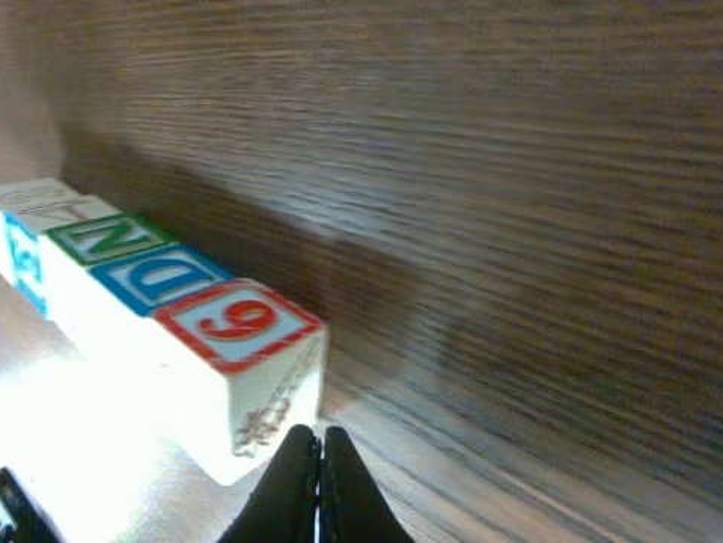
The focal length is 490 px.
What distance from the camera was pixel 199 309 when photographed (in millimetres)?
108

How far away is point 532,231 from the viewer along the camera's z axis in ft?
0.26

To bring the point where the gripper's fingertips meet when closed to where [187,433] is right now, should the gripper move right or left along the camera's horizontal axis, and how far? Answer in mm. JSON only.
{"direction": "left", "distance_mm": 30}

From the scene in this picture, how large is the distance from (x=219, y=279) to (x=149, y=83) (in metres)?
0.06

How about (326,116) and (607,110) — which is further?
(326,116)

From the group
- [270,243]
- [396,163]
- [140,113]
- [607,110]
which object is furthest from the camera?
[140,113]

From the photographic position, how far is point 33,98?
0.19 m

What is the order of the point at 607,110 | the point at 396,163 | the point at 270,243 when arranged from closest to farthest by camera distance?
the point at 607,110, the point at 396,163, the point at 270,243

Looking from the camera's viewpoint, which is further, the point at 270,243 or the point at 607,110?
the point at 270,243

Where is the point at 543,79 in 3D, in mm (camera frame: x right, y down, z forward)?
(26, -28, 73)

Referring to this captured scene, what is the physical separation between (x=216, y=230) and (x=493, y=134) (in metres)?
0.08

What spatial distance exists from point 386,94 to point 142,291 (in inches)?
2.88

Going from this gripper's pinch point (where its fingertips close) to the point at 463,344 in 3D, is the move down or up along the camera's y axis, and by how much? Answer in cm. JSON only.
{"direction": "up", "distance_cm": 2.1}

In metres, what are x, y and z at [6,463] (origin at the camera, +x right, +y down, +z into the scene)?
(-0.386, 0.209, 0.494)

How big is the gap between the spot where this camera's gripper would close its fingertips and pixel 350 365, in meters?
0.02

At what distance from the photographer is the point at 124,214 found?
0.510 ft

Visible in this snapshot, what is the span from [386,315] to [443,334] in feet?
0.04

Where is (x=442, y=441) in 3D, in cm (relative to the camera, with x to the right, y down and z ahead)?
(1.6, 3.5, 10.3)

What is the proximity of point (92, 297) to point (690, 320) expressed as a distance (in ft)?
0.41

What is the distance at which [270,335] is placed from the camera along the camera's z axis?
104mm

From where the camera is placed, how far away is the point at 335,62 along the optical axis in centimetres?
9.4

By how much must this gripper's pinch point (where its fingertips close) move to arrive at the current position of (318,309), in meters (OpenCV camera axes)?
(-0.001, -0.025, 0.021)

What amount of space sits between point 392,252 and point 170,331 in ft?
0.16

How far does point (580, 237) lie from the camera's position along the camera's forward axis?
0.08 meters

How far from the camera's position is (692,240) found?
68 millimetres

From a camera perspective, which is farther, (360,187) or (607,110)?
(360,187)

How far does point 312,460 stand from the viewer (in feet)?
0.27
